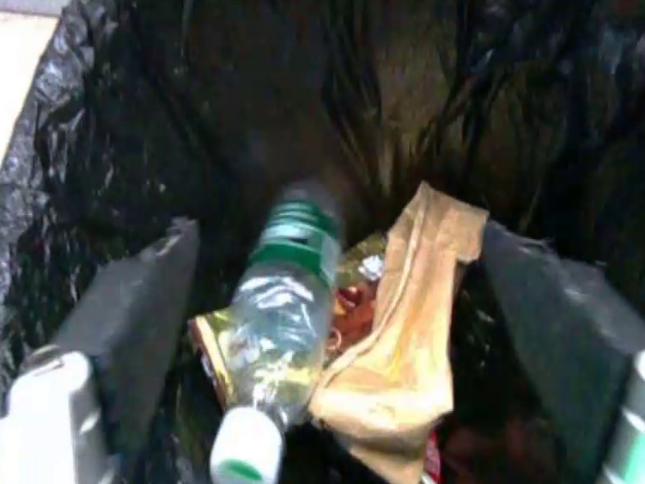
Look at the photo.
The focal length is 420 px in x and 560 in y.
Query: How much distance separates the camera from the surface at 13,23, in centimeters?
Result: 60.9 cm.
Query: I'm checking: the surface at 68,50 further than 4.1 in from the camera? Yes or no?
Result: Yes.
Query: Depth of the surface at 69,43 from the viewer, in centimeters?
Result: 19.7 cm.
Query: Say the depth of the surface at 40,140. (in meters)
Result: 0.185 m.
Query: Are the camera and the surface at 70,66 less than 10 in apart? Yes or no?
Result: Yes.
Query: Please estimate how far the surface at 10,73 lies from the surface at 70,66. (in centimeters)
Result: 49.5 cm.
